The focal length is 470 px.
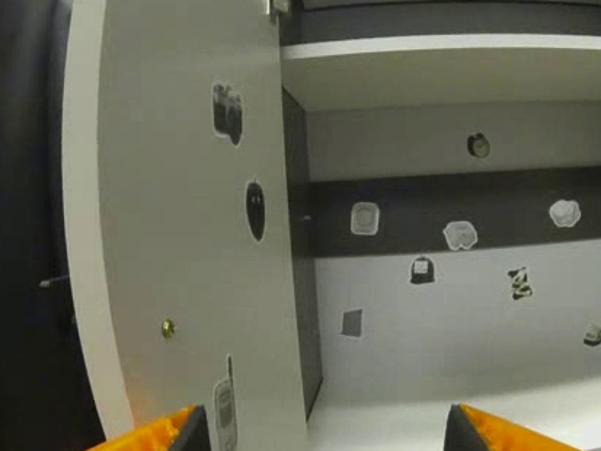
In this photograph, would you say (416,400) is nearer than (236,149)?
No

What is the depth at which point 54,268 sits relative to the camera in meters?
0.720

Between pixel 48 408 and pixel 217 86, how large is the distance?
2.371 feet

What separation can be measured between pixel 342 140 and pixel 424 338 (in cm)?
33.6

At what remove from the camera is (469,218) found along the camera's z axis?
607 mm

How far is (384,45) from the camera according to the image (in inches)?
15.22

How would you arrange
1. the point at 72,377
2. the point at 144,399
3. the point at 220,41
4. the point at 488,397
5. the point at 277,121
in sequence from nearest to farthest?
the point at 144,399 < the point at 220,41 < the point at 277,121 < the point at 488,397 < the point at 72,377

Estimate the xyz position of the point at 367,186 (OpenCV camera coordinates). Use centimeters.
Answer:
(9.1, -5.9, 62.6)

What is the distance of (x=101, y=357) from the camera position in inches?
5.05

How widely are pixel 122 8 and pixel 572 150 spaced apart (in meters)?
0.631

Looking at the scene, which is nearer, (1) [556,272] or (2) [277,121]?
(2) [277,121]

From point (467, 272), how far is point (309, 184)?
26.1 centimetres

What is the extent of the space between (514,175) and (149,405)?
23.22 inches

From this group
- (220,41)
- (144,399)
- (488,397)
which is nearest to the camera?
(144,399)

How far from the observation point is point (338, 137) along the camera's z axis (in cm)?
62.8

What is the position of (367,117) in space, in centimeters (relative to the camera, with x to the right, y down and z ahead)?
(9.1, -17.0, 62.0)

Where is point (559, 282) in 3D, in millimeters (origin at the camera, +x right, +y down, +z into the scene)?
(370, 97, 591)

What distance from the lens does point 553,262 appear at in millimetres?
591

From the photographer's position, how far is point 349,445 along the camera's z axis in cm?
46.3

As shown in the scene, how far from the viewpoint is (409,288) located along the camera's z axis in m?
0.626

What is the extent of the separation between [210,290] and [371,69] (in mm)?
334

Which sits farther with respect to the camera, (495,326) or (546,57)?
(495,326)

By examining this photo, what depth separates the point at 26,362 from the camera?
25.01 inches
